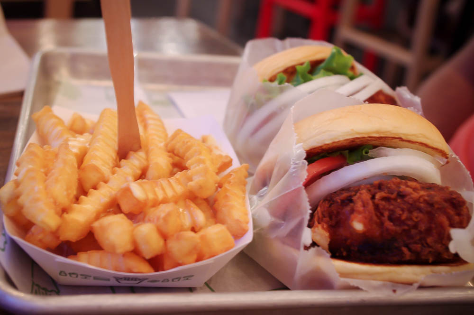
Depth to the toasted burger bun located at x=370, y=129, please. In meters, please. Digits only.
0.372
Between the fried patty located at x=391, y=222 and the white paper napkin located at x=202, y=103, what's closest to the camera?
fried patty
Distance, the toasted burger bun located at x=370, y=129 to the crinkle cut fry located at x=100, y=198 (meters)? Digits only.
0.173
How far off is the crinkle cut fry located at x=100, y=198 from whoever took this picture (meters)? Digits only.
0.333
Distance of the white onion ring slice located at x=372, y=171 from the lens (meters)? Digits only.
0.371
